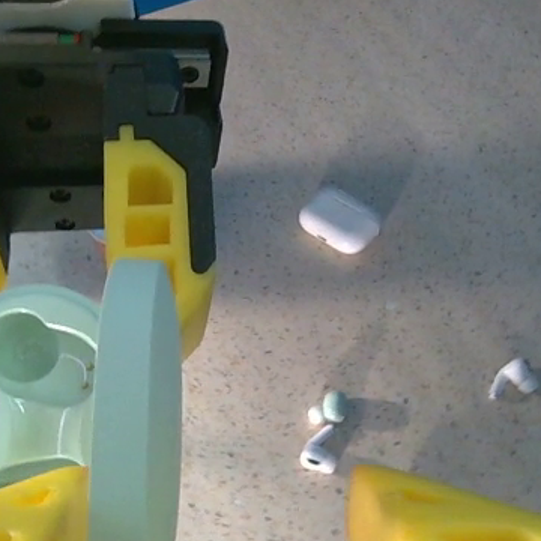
Would shifting the lid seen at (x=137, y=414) to the right, in the camera's view, reduce its clearance from the pale earbud seen at (x=517, y=373)?
(A) yes
(B) no
Answer: A
If this photo were flipped left-to-right, would the pale earbud seen at (x=517, y=373) be to the left or right of the lid?
(A) left
(B) right
Answer: A
Making a collage where they overlap and the real depth order is kept, which of the pale earbud seen at (x=517, y=373) or the lid goes behind?
(A) the lid
(B) the pale earbud
Answer: B
Which of the pale earbud seen at (x=517, y=373) or the lid could the wrist camera touch with a shorter straight move?
(A) the pale earbud
(B) the lid
Answer: B
